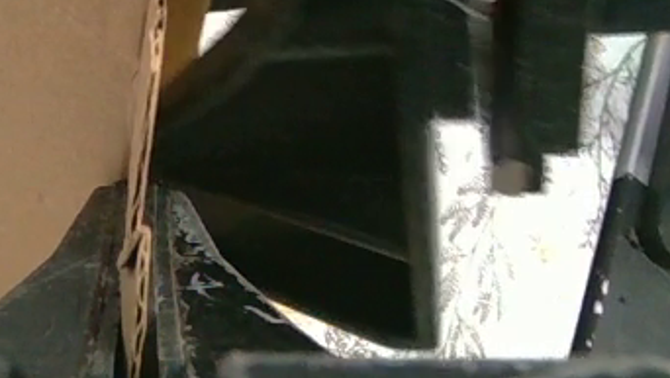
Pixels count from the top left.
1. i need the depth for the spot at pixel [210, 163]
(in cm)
14.8 cm.
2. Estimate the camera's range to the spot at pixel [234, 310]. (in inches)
3.6 in.
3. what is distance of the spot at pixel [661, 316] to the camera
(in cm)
35.7 cm.
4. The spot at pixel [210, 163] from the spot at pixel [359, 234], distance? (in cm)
2.8 cm.
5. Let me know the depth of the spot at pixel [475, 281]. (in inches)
12.6 in.
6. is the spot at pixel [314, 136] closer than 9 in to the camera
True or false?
True.
